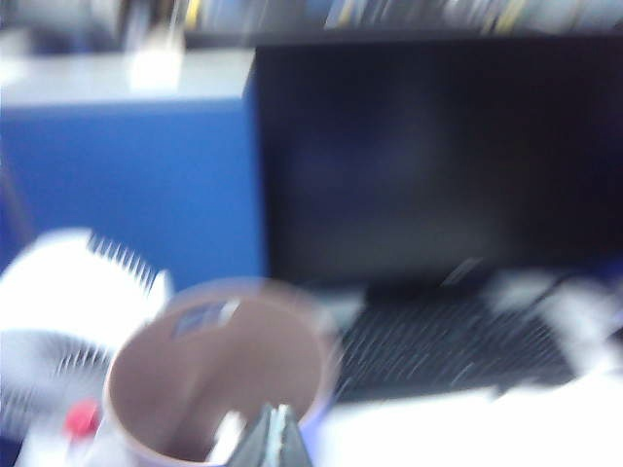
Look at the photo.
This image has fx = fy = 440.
**Question:** How far into the scene is the spot at (558, 374), counting from the camera? Reply in plain English.
**Answer:** That's 71.0 centimetres.

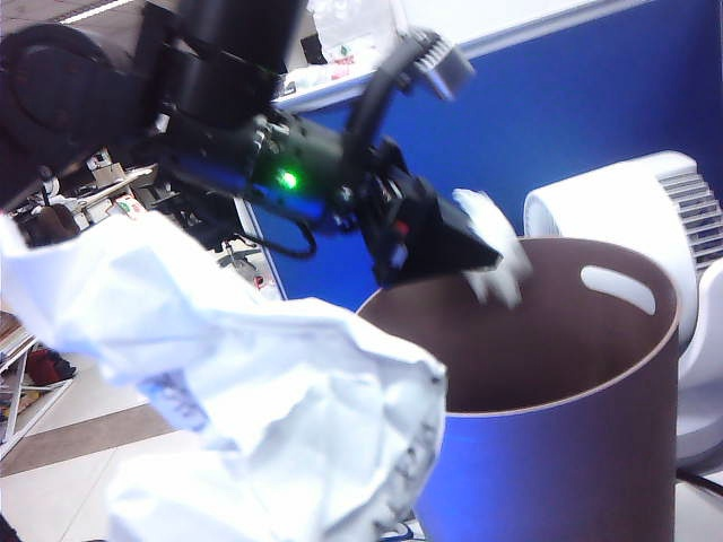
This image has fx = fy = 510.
**Question:** How far into the scene is the spot at (519, 314), counting from the camera? Reply in plain English.
**Answer:** That's 42.3 centimetres.

